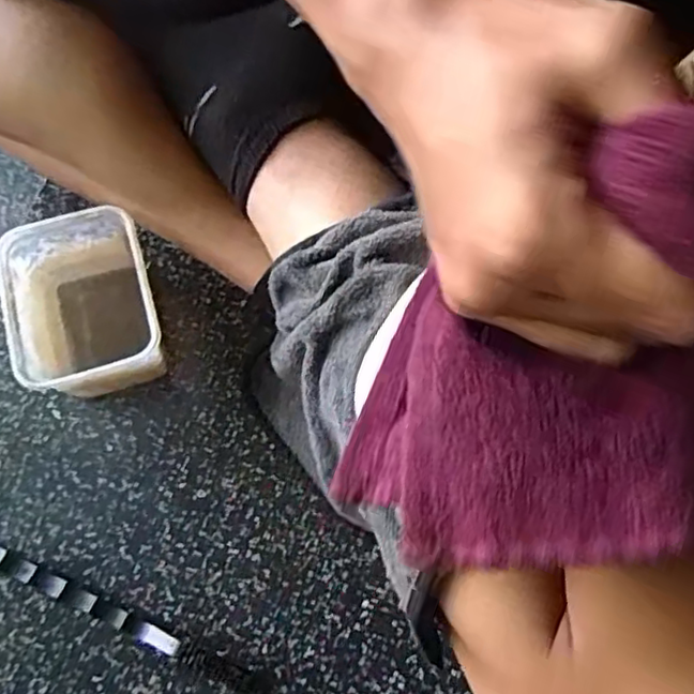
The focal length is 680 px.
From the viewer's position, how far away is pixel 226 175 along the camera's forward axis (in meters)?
0.385

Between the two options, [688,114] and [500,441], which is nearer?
[688,114]

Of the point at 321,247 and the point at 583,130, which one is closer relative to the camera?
the point at 583,130

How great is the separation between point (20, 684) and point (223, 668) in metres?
0.110

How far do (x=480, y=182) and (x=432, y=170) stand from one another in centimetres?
2.5

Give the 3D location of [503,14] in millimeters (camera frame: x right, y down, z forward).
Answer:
(43, -89, 180)

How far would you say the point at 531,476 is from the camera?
196mm

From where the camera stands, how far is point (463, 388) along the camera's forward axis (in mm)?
211

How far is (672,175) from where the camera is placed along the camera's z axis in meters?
0.149

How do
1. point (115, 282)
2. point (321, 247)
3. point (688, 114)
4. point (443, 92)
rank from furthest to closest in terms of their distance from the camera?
1. point (115, 282)
2. point (321, 247)
3. point (443, 92)
4. point (688, 114)

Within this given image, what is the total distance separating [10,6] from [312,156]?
0.611 feet

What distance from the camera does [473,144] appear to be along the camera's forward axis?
17.6 centimetres

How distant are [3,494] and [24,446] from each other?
0.030m

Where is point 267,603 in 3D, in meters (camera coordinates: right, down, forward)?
(-0.044, 0.148, 0.395)

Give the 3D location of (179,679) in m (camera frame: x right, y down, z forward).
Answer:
(-0.091, 0.184, 0.384)

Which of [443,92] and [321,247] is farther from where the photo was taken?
[321,247]

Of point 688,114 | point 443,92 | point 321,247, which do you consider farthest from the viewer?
point 321,247

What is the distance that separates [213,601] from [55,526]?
0.106m

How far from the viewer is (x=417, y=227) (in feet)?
0.962

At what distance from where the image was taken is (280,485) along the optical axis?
0.420m

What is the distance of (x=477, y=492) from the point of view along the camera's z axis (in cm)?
20.1

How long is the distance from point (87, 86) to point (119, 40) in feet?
0.122

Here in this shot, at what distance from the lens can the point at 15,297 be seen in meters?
0.423
